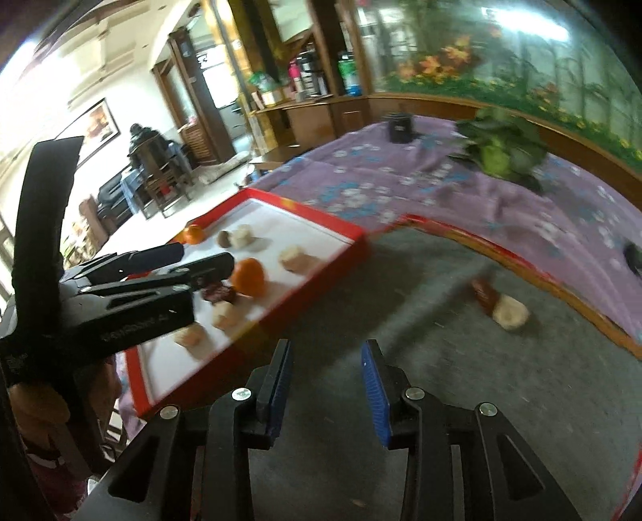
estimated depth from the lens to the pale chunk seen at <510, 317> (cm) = 15.1
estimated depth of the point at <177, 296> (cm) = 10.0
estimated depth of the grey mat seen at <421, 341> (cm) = 17.4
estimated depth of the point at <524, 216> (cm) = 22.8
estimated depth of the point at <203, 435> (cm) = 6.1
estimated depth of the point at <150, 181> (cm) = 230.7
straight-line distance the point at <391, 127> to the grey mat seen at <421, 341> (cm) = 45.9
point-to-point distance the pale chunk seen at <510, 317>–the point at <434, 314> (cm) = 6.5
